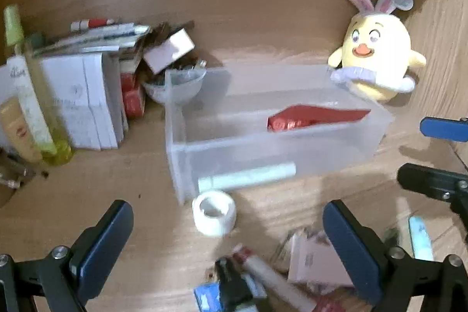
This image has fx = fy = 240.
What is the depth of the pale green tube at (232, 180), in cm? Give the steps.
Real size ≈ 10.6 cm
Opposite edges: (198, 187), (296, 169)
Size in pixels = sqrt((296 - 198)^2 + (187 - 169)^2) = 100 px
Depth = focal length * real size / size in pixels = 240 * 10.6 / 100 = 25.4 cm
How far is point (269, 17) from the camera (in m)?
0.402
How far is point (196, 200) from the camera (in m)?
0.211
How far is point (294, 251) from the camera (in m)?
0.138
